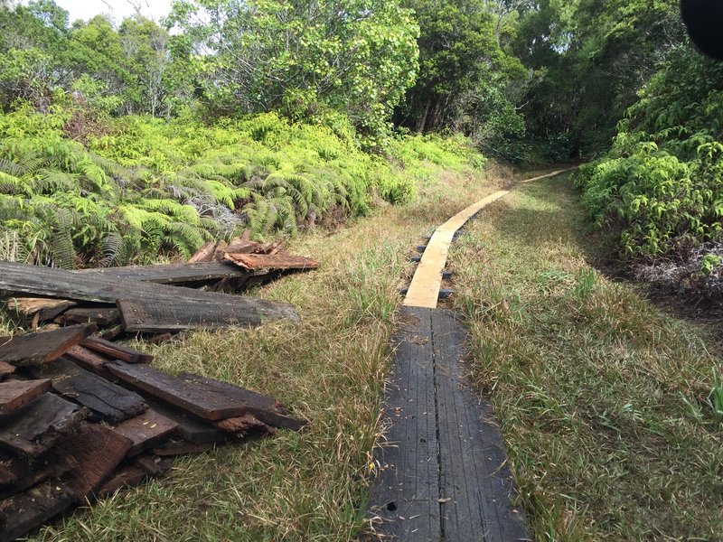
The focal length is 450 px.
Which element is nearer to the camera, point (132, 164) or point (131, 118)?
point (132, 164)

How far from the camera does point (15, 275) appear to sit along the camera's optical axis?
3.33m

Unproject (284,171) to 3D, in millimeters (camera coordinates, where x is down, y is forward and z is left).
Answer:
(-1758, 7945, 1360)

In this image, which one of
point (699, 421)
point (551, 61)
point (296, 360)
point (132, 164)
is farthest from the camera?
point (551, 61)

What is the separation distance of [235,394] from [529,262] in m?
4.15

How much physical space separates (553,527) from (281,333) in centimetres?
231

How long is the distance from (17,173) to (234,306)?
347 centimetres

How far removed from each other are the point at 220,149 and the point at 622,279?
7387 mm

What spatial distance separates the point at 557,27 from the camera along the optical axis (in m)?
29.7

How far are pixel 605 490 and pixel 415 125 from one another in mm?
22793

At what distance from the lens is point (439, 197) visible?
11.8m

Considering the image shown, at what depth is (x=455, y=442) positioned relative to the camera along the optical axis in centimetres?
243

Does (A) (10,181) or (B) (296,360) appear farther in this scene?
(A) (10,181)

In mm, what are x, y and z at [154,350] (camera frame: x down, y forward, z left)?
(580, 3271, 1503)

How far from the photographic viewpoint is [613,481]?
2148 mm

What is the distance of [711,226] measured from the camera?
4.95 metres

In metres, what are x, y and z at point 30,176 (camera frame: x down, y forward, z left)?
(-1.07, 5.09, 3.74)

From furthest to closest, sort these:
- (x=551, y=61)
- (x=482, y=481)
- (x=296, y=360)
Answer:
(x=551, y=61)
(x=296, y=360)
(x=482, y=481)

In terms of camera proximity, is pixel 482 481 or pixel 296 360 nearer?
pixel 482 481

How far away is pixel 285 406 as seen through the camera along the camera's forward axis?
270 cm

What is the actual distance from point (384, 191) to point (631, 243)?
6224 mm

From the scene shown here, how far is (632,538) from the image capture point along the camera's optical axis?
181 centimetres

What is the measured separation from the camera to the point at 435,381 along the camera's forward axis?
3.02 metres
